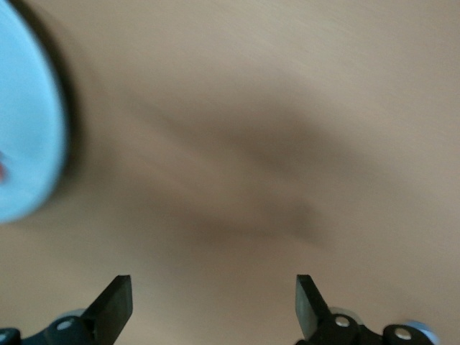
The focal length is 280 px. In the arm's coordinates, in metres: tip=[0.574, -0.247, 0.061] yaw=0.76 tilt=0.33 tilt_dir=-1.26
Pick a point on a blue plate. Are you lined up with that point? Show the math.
Blue plate: pixel (32, 108)
Spot straight below the gripper: (231, 221)
Error right in the image ≈ -0.151 m
Error up in the image ≈ 0.091 m
Image right, in the arm's axes = (cos(yaw), sin(yaw)) = (cos(0.76), sin(0.76)) = (0.725, 0.689)
Image up, in the arm's axes = (-sin(yaw), cos(yaw)) = (-0.689, 0.725)
Move = error right × image right + error up × image up = -0.151 × (0.725, 0.689) + 0.091 × (-0.689, 0.725) = (-0.172, -0.038) m
New position = tip + move = (0.574, -0.247) + (-0.172, -0.038) = (0.402, -0.285) m
Distance to move = √((-0.172)² + (-0.038)²) = 0.176 m
Lined up (within 0.02 m)? 0.176 ≥ 0.02, so no
